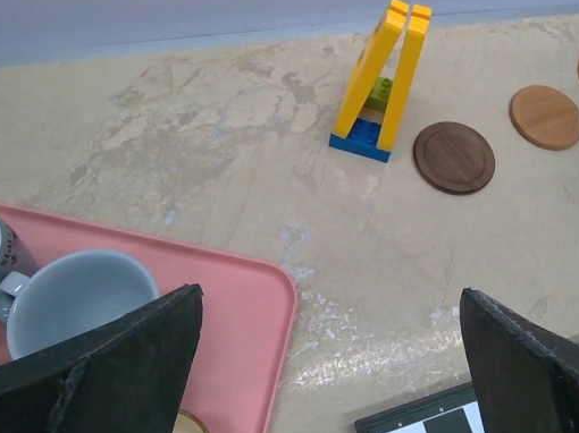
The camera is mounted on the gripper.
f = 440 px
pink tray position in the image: (251,325)
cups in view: YES
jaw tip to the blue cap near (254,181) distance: no blue cap in this image
